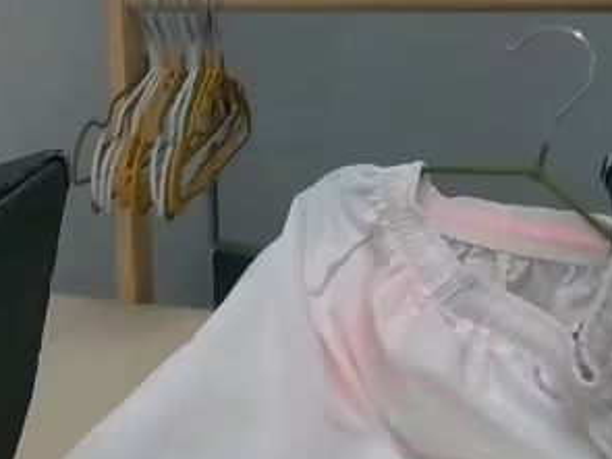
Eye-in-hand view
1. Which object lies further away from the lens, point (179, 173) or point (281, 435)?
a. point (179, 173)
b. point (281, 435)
a. point (179, 173)
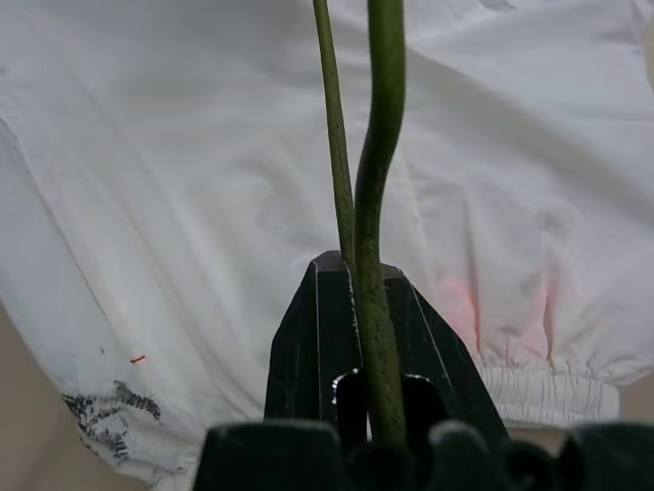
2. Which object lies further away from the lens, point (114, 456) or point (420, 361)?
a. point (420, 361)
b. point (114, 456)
b. point (114, 456)
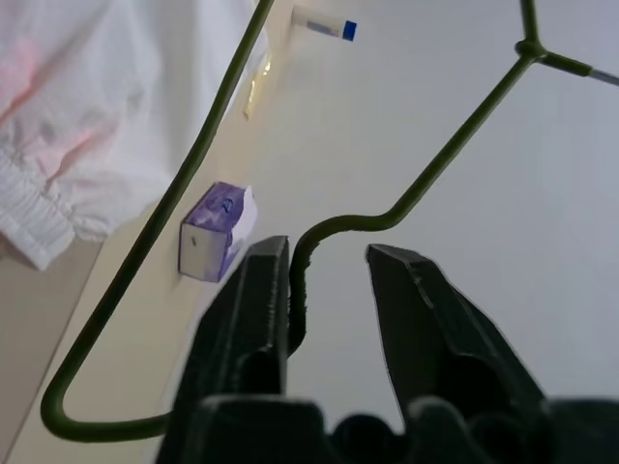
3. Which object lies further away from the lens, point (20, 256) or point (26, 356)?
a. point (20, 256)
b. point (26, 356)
b. point (26, 356)
